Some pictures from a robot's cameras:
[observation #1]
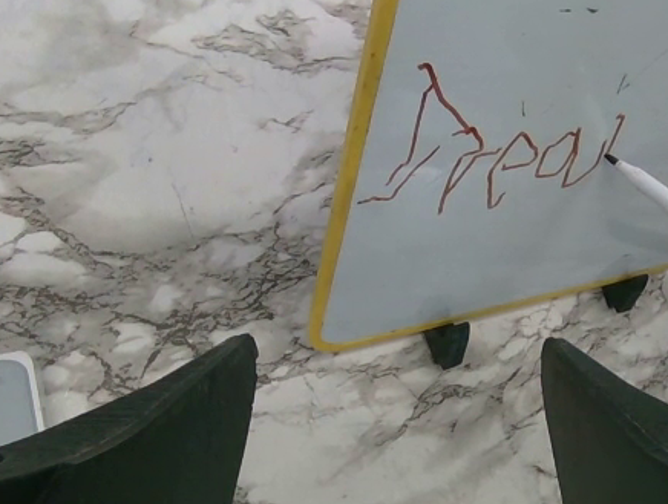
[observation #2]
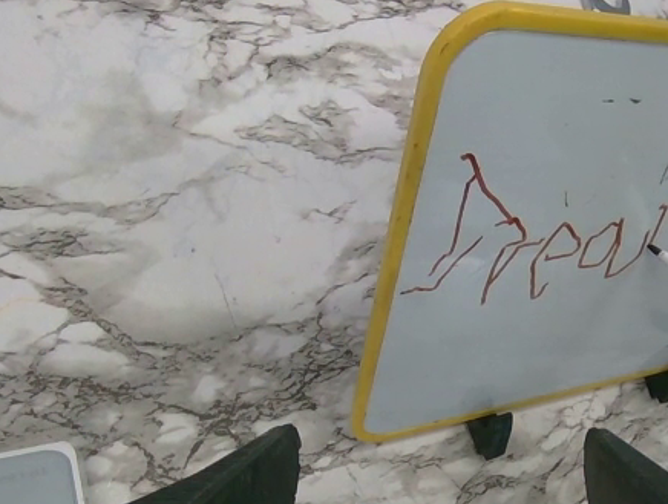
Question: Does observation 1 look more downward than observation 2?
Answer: Yes.

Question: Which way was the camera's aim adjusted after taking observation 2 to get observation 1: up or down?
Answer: Down.

